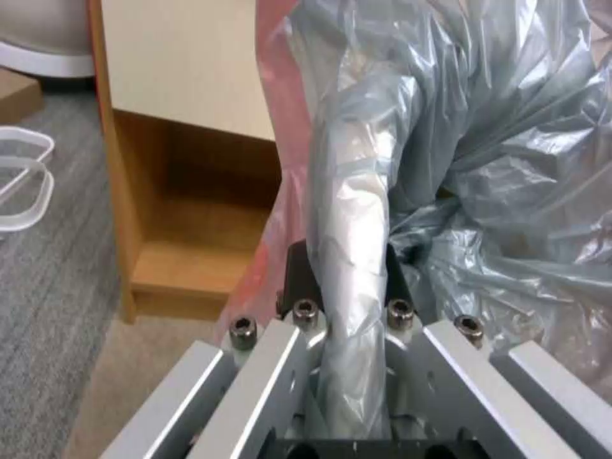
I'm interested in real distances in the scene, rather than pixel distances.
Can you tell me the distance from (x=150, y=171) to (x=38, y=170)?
33.3 centimetres

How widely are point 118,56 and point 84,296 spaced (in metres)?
0.33

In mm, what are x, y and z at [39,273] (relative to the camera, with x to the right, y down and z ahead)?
(-434, 53, 509)

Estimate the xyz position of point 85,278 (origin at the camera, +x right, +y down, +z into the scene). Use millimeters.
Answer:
(-371, 61, 525)

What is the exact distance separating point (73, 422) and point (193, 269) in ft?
0.68

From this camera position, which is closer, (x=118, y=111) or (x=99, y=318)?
(x=118, y=111)

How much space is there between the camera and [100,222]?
0.61m

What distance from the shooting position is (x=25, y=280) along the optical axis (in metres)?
0.50

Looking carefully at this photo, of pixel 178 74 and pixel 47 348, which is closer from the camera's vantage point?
pixel 178 74

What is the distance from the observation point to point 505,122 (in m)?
0.14

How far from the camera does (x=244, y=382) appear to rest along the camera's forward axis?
0.240 ft

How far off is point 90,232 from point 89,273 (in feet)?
0.29

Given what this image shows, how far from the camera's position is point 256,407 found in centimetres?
6.7

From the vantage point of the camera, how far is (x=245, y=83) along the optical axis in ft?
1.12

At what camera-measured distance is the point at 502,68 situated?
0.13 m

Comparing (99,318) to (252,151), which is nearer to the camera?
(99,318)

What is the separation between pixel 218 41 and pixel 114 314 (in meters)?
0.37

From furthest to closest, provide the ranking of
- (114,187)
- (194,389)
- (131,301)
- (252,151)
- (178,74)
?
(252,151) > (131,301) > (114,187) > (178,74) > (194,389)

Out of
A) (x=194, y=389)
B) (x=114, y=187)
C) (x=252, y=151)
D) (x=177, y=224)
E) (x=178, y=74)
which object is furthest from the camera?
(x=252, y=151)

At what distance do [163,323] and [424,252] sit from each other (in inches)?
17.76

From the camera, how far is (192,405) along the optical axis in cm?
7.4

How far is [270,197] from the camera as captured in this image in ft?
2.29

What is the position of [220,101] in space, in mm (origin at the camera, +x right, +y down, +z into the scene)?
(-94, -108, 346)
